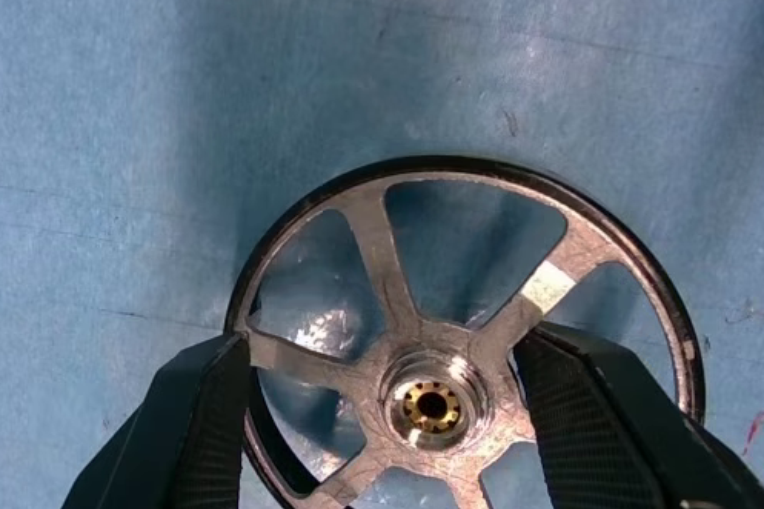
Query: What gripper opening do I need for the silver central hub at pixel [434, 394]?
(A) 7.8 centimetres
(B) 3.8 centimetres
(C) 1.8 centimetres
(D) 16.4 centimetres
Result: (C) 1.8 centimetres
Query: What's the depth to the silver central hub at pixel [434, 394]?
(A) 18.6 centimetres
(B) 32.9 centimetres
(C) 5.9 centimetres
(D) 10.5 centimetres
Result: (D) 10.5 centimetres
